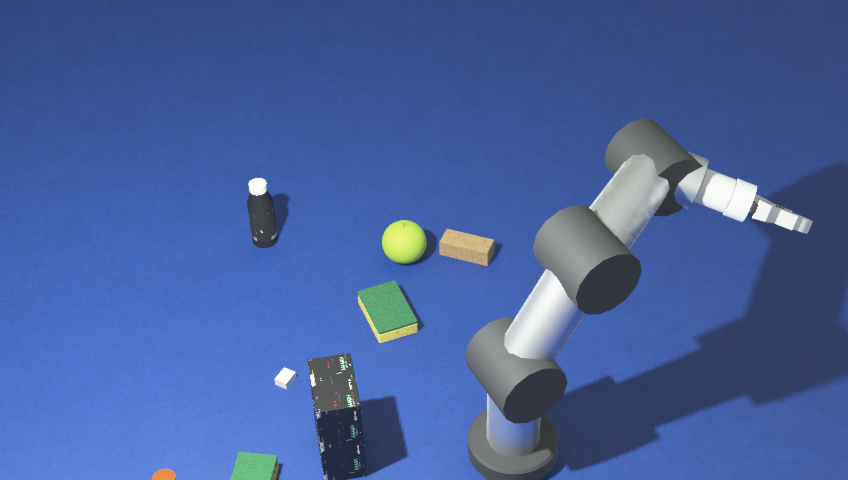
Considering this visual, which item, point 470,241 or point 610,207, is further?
point 470,241

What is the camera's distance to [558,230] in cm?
180.3

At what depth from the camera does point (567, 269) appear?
1.775 metres

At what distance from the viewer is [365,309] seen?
7.281ft

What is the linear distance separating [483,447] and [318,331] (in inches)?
14.99

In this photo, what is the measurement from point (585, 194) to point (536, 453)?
0.635 meters

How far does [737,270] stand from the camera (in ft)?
7.531

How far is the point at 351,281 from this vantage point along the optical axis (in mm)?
2298

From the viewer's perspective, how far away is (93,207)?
8.061 ft

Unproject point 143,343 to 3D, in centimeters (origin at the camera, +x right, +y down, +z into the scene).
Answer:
(-45.7, 16.9, 220.2)

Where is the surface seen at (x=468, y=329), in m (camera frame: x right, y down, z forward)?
(0.073, 0.146, 2.208)

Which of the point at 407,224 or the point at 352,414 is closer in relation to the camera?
the point at 352,414

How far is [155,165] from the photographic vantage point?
8.343 ft

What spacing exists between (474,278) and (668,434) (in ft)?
1.466

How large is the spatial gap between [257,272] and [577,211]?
71.0 centimetres

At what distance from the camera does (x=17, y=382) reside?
2.145 meters

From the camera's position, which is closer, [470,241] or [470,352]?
[470,352]
